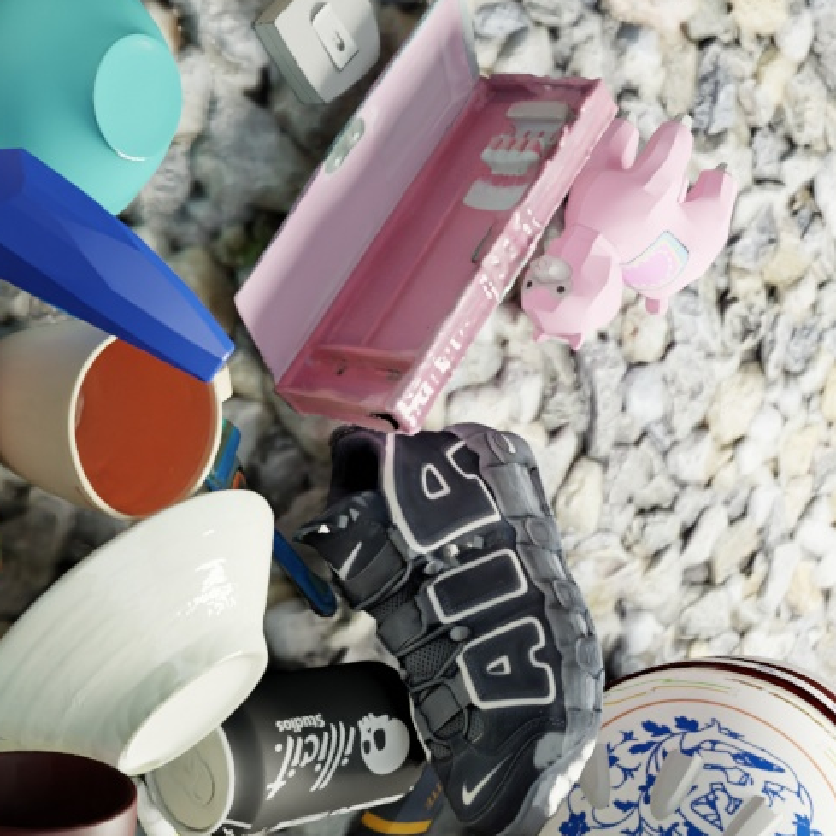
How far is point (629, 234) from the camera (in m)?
0.930
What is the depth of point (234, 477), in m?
0.834
